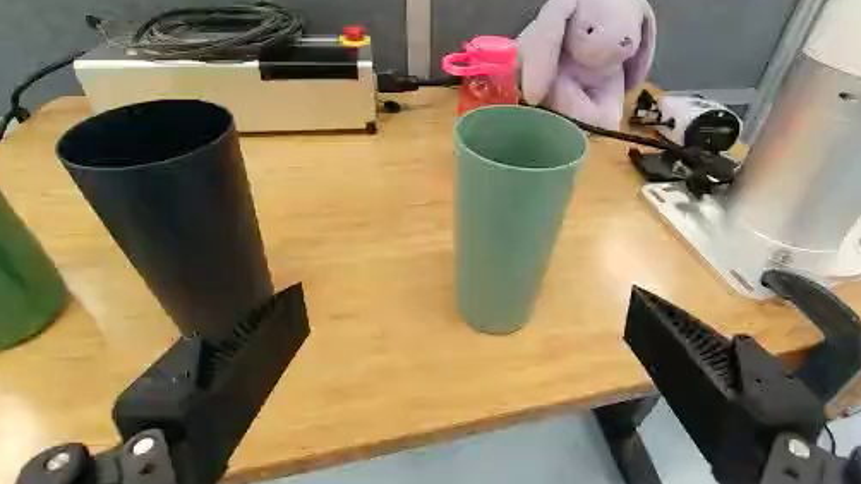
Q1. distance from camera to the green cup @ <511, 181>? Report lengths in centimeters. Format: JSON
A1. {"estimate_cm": 23.2}

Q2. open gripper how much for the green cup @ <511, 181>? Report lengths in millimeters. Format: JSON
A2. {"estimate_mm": 68}

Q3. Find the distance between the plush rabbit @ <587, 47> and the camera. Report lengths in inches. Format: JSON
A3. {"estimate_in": 21.9}

